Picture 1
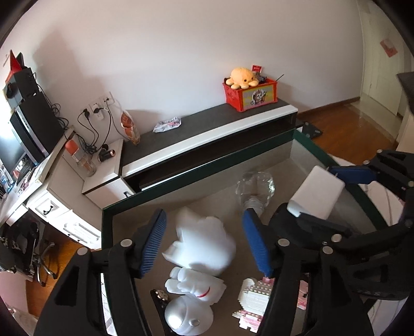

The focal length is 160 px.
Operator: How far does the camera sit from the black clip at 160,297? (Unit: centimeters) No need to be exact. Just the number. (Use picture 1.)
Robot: 12
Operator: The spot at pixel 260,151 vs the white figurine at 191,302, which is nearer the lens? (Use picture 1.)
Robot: white figurine at 191,302
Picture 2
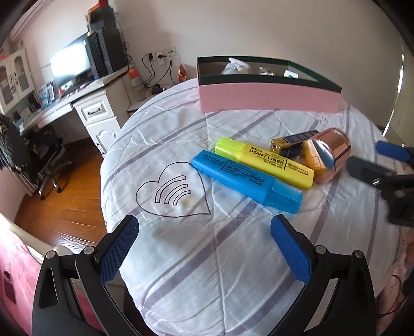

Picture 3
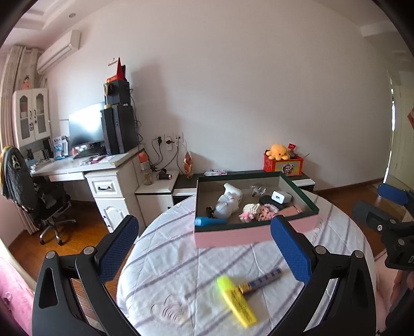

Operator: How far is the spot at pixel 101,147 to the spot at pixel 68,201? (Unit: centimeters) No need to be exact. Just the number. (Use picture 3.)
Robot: 75
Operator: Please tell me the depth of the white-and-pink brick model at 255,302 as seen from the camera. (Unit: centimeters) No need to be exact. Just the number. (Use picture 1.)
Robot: 9
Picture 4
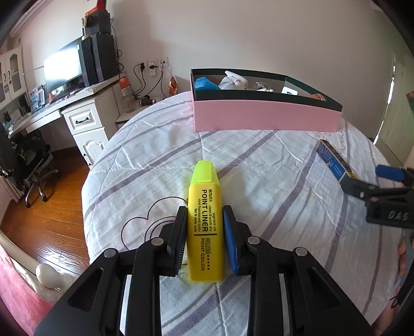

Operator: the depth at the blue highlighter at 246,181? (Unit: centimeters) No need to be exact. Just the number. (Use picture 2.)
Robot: 12
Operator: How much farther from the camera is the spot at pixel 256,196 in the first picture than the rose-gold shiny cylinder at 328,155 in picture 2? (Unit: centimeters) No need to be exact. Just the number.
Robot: 7
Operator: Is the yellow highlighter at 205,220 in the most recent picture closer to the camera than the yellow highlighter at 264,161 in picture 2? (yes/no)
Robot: Yes.
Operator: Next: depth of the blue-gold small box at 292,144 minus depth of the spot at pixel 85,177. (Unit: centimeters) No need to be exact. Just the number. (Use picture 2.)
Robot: -104
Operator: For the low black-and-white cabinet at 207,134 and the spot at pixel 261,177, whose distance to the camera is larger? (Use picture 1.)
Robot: low black-and-white cabinet at 207,134
